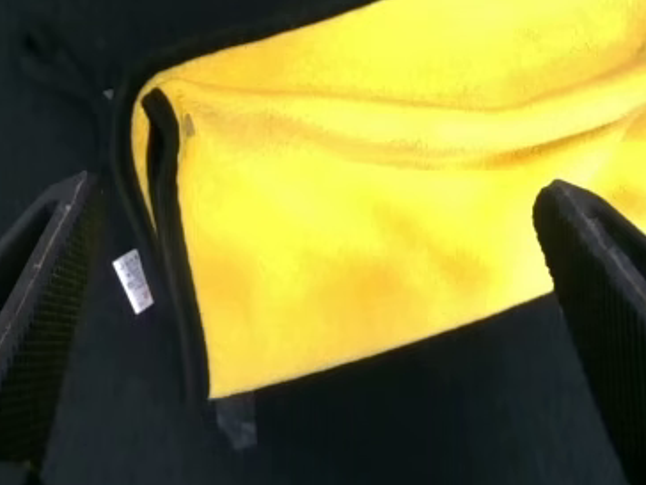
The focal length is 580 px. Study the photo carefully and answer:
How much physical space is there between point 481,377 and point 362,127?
128 millimetres

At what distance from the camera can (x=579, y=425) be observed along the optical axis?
28.3 cm

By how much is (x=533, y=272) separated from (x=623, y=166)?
6.6cm

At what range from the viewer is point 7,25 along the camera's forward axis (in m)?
0.22

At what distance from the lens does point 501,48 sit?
267 mm

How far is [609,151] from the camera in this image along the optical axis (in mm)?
264

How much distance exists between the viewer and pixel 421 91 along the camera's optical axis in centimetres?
25.4

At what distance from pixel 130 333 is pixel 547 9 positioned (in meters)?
0.23

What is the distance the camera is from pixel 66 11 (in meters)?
0.23

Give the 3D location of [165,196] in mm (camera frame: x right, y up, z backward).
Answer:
(-62, 18, -219)

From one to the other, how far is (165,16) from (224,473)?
196mm

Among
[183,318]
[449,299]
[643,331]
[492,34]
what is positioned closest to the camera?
[643,331]

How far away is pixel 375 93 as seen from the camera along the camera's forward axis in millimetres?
247

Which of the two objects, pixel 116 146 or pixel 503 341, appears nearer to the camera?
pixel 116 146

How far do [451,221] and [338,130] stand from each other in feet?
0.20

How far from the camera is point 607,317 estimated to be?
4.10 inches

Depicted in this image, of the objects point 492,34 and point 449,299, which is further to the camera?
point 492,34

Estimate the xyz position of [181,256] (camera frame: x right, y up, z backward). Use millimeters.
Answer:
(-55, -6, -218)

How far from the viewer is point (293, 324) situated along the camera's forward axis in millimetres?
224

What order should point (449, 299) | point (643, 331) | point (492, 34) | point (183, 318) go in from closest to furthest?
point (643, 331) < point (183, 318) < point (449, 299) < point (492, 34)

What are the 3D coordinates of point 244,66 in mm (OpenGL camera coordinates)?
(-34, 73, -240)

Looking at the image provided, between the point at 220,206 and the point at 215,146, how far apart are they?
24 mm
